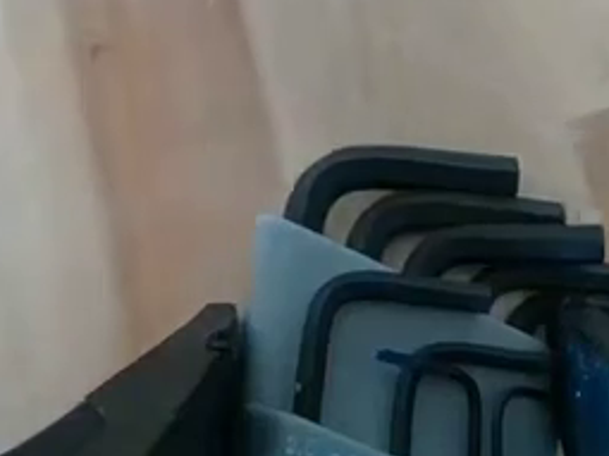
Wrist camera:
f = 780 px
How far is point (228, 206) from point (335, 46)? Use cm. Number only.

3.2

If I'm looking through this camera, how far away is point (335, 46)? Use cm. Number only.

12.6

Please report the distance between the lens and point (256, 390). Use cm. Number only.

9.3

